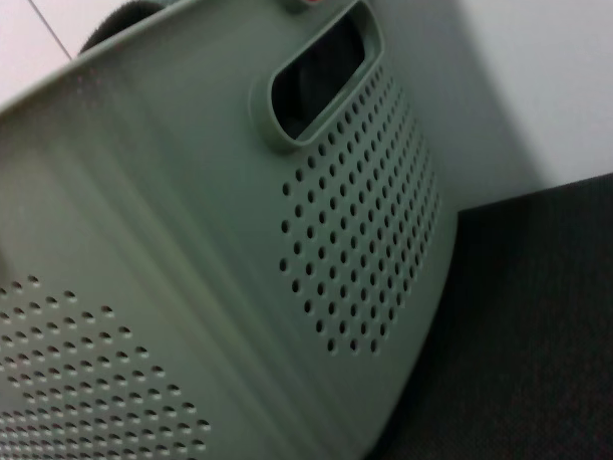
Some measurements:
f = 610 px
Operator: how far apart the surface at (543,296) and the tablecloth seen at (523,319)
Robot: 1.7 cm.
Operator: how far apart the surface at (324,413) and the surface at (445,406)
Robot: 6.3 cm.
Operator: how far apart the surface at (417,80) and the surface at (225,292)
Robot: 21.8 cm.
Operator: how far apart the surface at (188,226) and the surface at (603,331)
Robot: 17.8 cm.
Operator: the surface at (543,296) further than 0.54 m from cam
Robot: No.
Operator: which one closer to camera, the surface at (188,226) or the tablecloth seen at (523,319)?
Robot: The surface at (188,226).
